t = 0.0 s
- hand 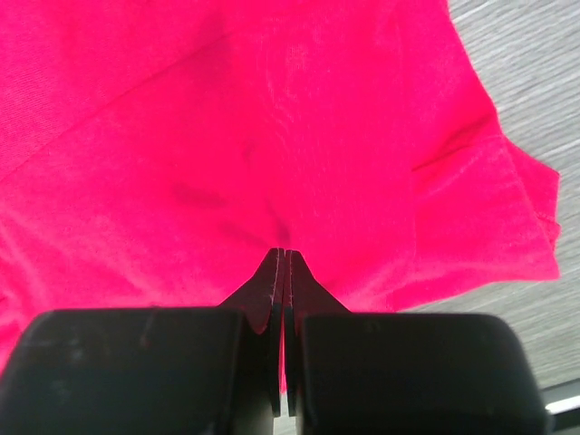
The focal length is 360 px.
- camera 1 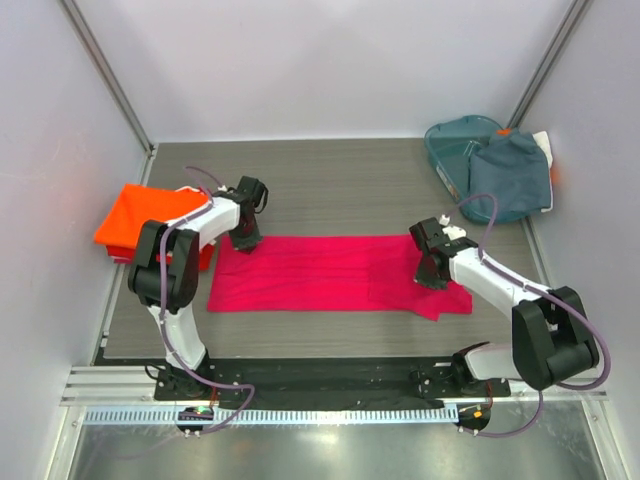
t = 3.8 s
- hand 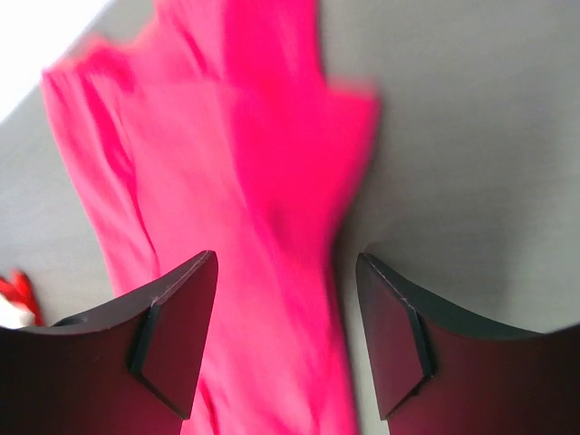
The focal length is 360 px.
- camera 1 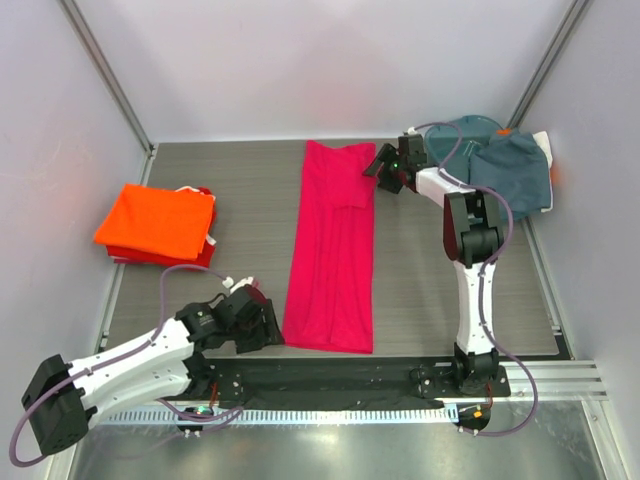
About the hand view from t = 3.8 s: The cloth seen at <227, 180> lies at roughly 7.5 inches from the camera.
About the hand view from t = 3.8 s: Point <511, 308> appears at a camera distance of 4.7 inches.
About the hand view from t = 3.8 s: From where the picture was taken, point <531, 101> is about 4.1 inches away.
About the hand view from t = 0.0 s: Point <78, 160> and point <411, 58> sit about 5.6 inches from each other.
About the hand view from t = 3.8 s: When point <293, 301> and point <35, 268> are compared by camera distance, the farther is point <35, 268>.
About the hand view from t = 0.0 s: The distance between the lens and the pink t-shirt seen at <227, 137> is 5.7 inches.
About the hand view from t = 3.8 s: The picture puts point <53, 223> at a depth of 14.4 inches.
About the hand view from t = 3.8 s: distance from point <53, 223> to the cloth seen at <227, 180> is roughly 10.9 inches
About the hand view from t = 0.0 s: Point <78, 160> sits 5.9 inches from the camera.
